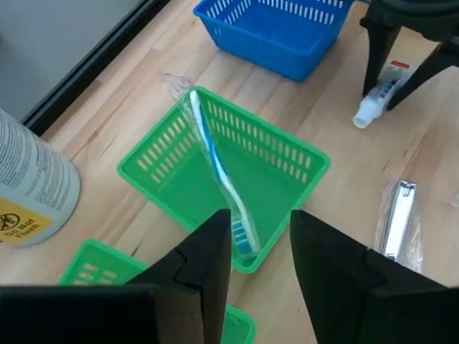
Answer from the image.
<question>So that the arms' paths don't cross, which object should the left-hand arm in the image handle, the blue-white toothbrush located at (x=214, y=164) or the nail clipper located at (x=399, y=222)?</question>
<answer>the blue-white toothbrush</answer>
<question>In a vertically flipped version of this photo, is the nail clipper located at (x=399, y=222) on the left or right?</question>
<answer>right</answer>
